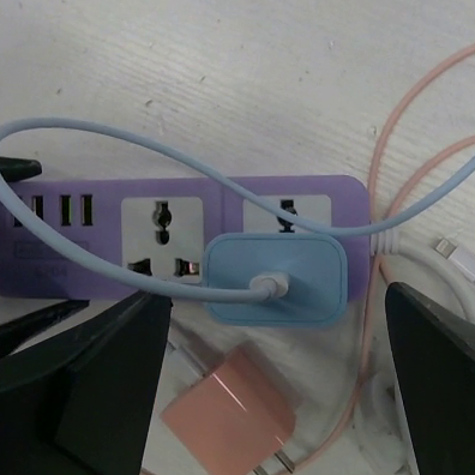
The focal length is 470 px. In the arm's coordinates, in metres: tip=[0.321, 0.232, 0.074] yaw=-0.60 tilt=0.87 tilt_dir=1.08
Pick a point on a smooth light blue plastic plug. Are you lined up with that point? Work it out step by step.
Smooth light blue plastic plug: at (313, 259)
Where the gripper would land if lowered straight down: (277, 294)
Gap right in the picture ≈ 0.012 m
Gap up in the picture ≈ 0.012 m
Picture right, in the arm's axes = (cos(yaw), sin(yaw)) = (cos(-0.60), sin(-0.60)) = (0.825, -0.565)
Picture up, in the arm's axes = (-sin(yaw), cos(yaw)) = (0.565, 0.825)
Move = gap right × picture right + gap up × picture up = 0.012 × (0.825, -0.565) + 0.012 × (0.565, 0.825) = (0.017, 0.003) m
New position = tip + move = (0.321, 0.232) + (0.017, 0.003) = (0.338, 0.235) m
Length of the move = √(0.017² + 0.003²) = 0.017 m
Lined up (within 0.02 m)? 0.017 < 0.02, so yes
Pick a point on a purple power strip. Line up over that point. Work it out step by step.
Purple power strip: at (25, 269)
Where the gripper would land if lowered straight down: (277, 294)
Gap right in the picture ≈ -0.107 m
Gap up in the picture ≈ 0.004 m
Picture right, in the arm's axes = (cos(yaw), sin(yaw)) = (cos(-0.60), sin(-0.60)) = (0.825, -0.565)
Picture up, in the arm's axes = (-sin(yaw), cos(yaw)) = (0.565, 0.825)
Move = gap right × picture right + gap up × picture up = -0.107 × (0.825, -0.565) + 0.004 × (0.565, 0.825) = (-0.086, 0.064) m
New position = tip + move = (0.321, 0.232) + (-0.086, 0.064) = (0.235, 0.296) m
Length of the move = √((-0.086)² + 0.064²) = 0.107 m
Lined up already (within 0.02 m)? 0.107 ≥ 0.02, so no
